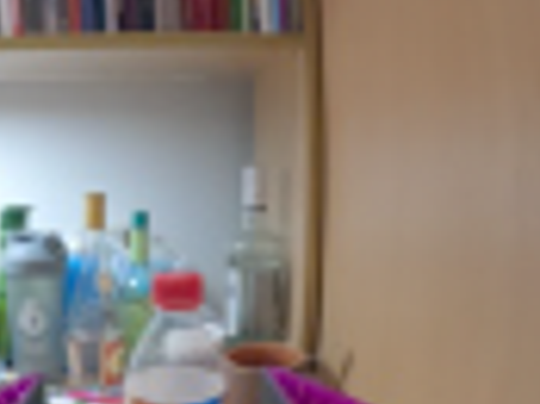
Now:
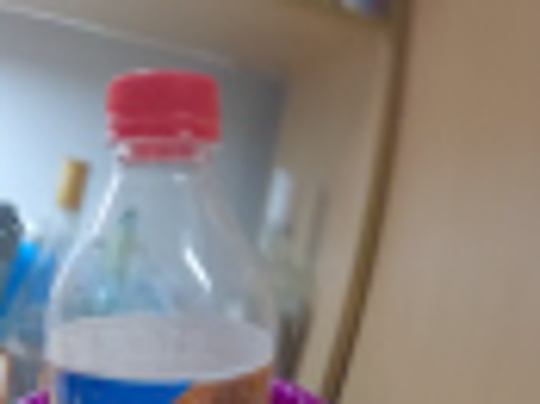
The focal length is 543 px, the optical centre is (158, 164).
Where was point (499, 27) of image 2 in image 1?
[371, 39]
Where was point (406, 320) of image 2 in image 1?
[347, 266]
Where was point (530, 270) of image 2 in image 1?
[404, 228]
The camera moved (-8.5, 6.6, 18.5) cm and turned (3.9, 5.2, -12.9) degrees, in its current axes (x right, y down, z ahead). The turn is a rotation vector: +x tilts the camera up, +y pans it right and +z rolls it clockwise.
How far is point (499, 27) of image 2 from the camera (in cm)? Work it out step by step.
Match in image 1: (371, 39)
Lens distortion: too large to triangulate
Depth by eye: about 37.1 cm
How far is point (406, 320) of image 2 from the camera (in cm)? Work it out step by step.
Match in image 1: (347, 266)
Lens distortion: too large to triangulate
Depth by eye: about 42.3 cm
